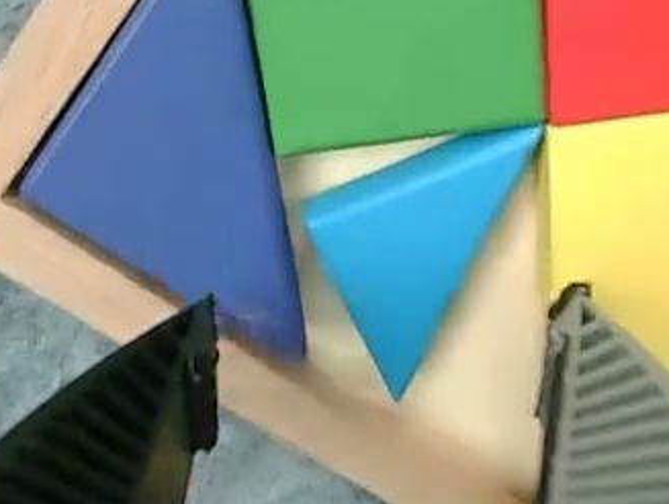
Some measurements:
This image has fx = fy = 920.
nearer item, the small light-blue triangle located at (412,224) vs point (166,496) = point (166,496)
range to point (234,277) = 132mm
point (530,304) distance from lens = 141mm
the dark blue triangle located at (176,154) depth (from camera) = 122mm
